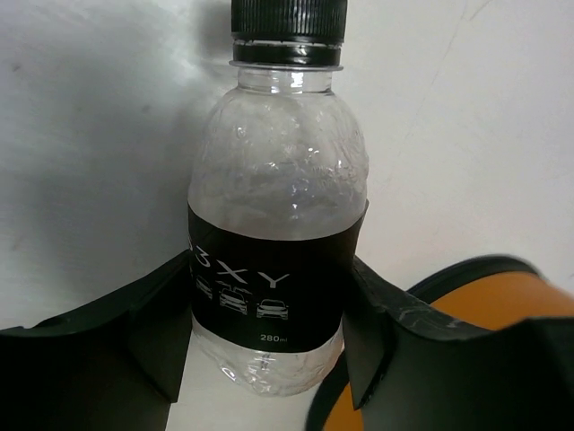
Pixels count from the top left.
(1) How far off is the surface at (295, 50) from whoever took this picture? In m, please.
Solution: approximately 0.089 m
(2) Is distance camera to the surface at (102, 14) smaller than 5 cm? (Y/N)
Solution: N
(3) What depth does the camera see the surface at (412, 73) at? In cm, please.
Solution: approximately 15.3 cm
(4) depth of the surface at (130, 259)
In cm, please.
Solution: approximately 14.3 cm
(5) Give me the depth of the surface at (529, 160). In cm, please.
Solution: approximately 20.6 cm
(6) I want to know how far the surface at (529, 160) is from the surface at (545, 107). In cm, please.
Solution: approximately 3.0 cm
